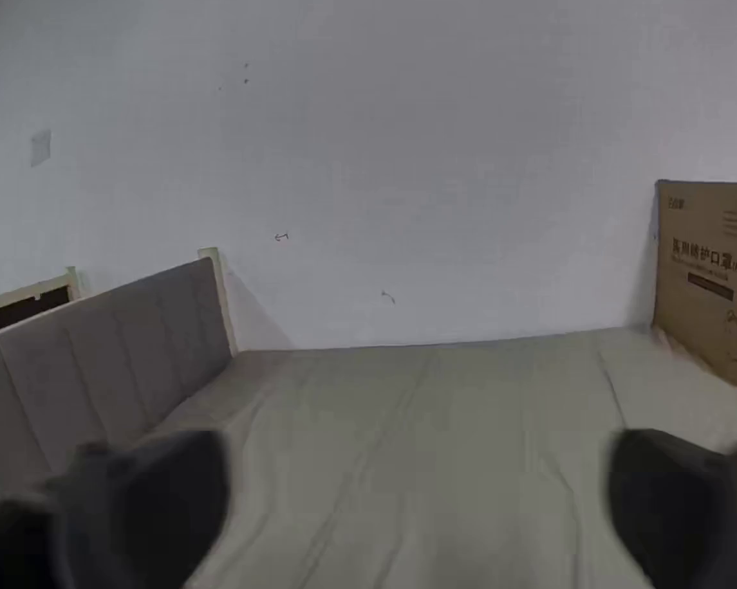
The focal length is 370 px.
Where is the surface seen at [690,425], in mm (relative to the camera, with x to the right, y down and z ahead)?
(631, 284, 510)

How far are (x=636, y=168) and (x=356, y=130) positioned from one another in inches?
35.64

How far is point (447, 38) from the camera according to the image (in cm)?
90.4

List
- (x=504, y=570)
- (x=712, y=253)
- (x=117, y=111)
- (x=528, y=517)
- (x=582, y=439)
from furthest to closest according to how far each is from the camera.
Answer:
(x=117, y=111) > (x=712, y=253) > (x=582, y=439) > (x=528, y=517) > (x=504, y=570)

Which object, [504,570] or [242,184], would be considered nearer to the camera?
[504,570]

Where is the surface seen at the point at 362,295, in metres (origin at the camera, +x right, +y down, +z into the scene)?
(-0.019, 0.003, 1.177)

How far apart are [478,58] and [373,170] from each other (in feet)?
1.566

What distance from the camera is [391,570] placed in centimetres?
41.2

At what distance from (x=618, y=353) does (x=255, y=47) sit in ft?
4.909

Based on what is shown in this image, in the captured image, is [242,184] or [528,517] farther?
[242,184]

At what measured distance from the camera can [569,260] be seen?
1.026m

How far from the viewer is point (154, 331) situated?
885mm

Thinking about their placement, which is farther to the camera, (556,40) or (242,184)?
(242,184)

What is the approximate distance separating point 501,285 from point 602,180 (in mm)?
473

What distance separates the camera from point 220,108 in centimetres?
109.0

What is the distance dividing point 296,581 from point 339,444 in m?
0.332

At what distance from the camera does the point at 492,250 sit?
1.062 meters

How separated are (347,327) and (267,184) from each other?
53.7 cm

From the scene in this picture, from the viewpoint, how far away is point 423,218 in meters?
1.075

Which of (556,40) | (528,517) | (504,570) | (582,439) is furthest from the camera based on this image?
(556,40)

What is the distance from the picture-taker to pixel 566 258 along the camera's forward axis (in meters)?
1.026

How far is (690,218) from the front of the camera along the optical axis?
75.0 centimetres

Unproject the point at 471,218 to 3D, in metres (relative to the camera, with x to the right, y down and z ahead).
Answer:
(0.307, -0.226, 1.049)
